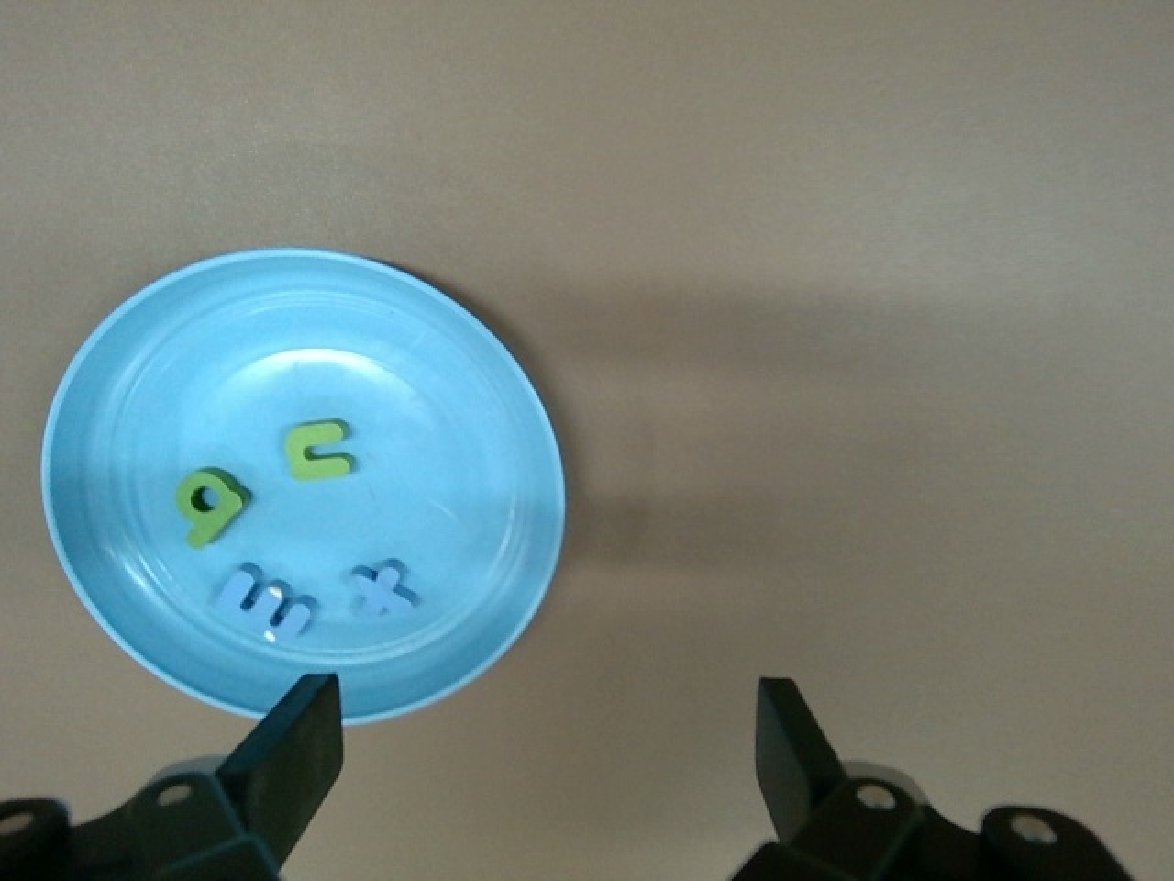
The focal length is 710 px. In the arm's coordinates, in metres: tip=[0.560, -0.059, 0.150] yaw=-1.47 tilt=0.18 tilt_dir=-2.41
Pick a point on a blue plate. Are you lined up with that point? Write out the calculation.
Blue plate: at (470, 395)
Spot straight below the gripper: (532, 519)
Offset right in the image ≈ -0.023 m
Offset up in the image ≈ 0.053 m
Image right, in the arm's axes = (cos(yaw), sin(yaw)) = (cos(-1.47), sin(-1.47)) = (0.101, -0.995)
Image up, in the arm's axes = (-sin(yaw), cos(yaw)) = (0.995, 0.101)
Move = offset right × image right + offset up × image up = -0.023 × (0.101, -0.995) + 0.053 × (0.995, 0.101) = (0.050, 0.028) m
Target = tip + move = (0.560, -0.059) + (0.050, 0.028) = (0.610, -0.031) m
Distance to move = √(0.050² + 0.028²) = 0.057 m
Lined up (within 0.02 m)? 0.057 ≥ 0.02, so no
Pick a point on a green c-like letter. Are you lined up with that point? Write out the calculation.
Green c-like letter: at (299, 452)
Spot straight below the gripper: (532, 519)
Offset right in the image ≈ -0.093 m
Offset up in the image ≈ 0.033 m
Image right, in the arm's axes = (cos(yaw), sin(yaw)) = (cos(-1.47), sin(-1.47)) = (0.101, -0.995)
Image up, in the arm's axes = (-sin(yaw), cos(yaw)) = (0.995, 0.101)
Move = offset right × image right + offset up × image up = -0.093 × (0.101, -0.995) + 0.033 × (0.995, 0.101) = (0.023, 0.096) m
Target = tip + move = (0.560, -0.059) + (0.023, 0.096) = (0.583, 0.037) m
Distance to move = √(0.023² + 0.096²) = 0.099 m
Lined up (within 0.02 m)? 0.099 ≥ 0.02, so no
